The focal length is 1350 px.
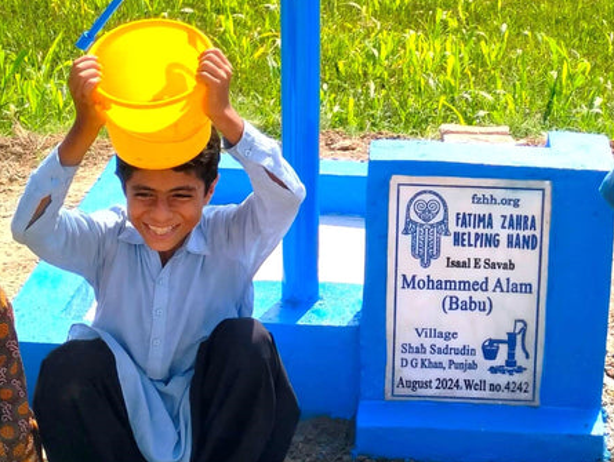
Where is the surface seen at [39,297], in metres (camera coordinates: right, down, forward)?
(-0.68, 0.17, 3.47)

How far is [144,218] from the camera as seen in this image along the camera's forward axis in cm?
292

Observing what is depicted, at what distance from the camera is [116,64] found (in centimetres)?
281

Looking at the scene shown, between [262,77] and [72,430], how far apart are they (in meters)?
3.02

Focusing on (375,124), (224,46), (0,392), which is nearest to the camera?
(0,392)

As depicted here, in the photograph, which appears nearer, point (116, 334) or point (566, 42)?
point (116, 334)

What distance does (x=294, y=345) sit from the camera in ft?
11.1

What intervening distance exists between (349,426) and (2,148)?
2.19m

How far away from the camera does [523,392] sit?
3276 millimetres

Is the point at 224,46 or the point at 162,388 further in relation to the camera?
the point at 224,46

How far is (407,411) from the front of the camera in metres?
3.28

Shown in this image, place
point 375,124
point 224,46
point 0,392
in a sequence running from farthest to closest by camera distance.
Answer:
point 224,46 > point 375,124 > point 0,392

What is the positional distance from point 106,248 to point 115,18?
4125 millimetres

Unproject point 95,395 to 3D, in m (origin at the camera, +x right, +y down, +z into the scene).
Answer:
(-0.46, 0.36, 2.96)

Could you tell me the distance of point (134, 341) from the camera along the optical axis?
3.03 m

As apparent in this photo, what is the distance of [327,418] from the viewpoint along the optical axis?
349 cm

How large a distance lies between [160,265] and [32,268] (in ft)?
4.21

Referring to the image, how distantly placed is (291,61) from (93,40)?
19.5 inches

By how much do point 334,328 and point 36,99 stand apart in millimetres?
2481

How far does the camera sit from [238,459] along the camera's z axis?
3.02 metres

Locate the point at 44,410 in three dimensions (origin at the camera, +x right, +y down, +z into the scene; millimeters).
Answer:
(-574, 393, 2989)

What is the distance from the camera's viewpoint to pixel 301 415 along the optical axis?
11.4 ft

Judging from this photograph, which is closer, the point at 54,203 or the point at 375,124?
the point at 54,203
